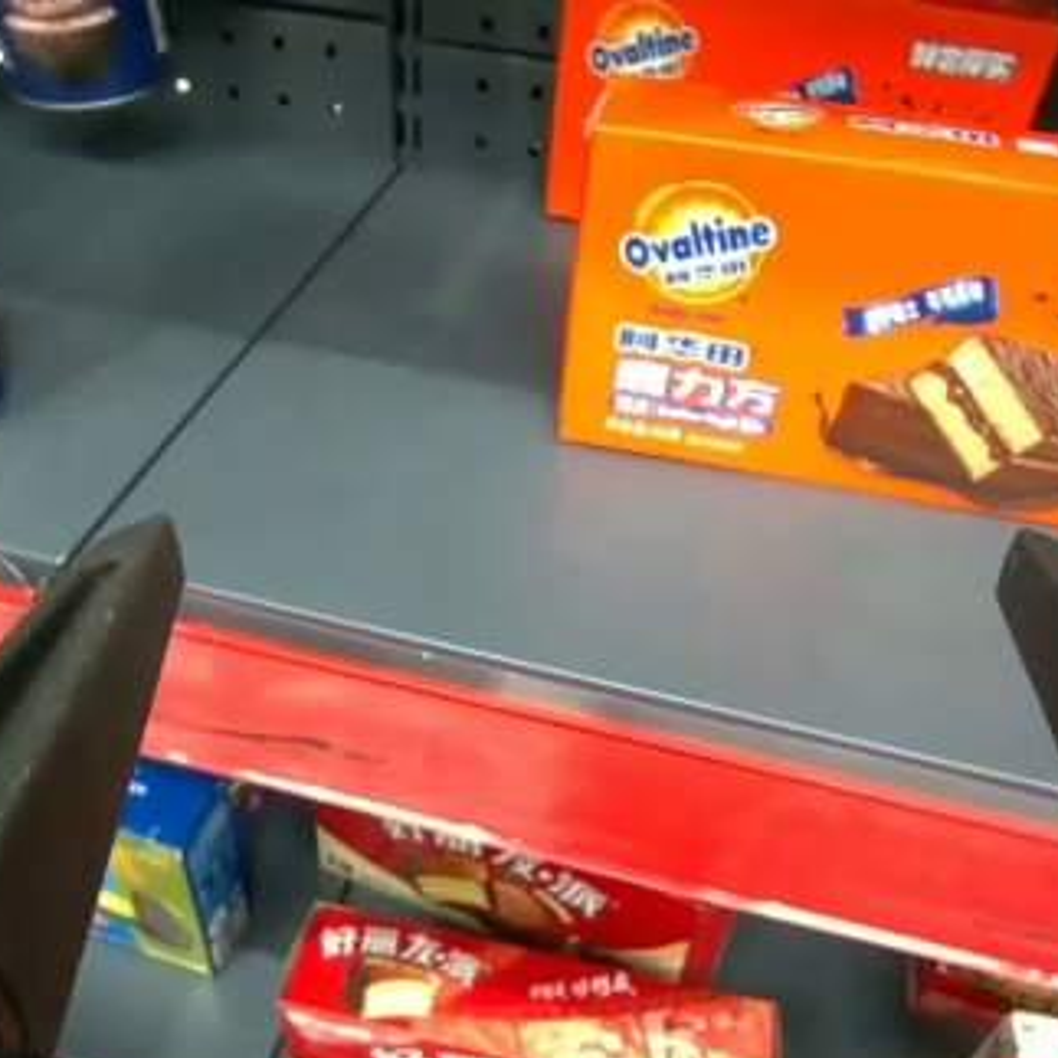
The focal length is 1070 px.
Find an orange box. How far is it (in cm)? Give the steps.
Location: (925, 312)
Edge pixels: (906, 496), (955, 126)
Apparent size = √((955 - 906)² + (496 - 126)²) = 373 px
True size ≈ 10.0 cm
Distance from the camera = focal length · true size / apparent size = 1070 · 10.0 / 373 = 28.7 cm
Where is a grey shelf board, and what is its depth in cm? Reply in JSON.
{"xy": [145, 230], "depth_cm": 41.7}
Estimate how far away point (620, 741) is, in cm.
25.5
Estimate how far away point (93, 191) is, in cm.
44.0
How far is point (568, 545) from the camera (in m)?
0.297
